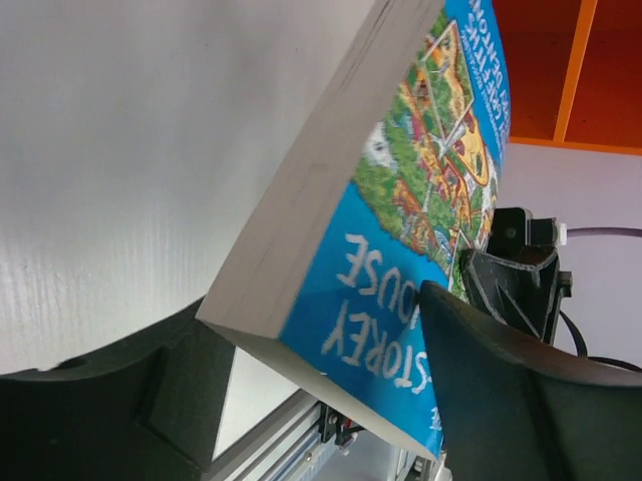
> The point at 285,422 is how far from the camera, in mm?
420 mm
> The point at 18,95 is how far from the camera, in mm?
157 mm
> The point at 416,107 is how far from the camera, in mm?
145 mm
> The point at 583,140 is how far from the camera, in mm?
498 mm
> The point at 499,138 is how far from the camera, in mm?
232 mm
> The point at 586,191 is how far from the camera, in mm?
642 mm
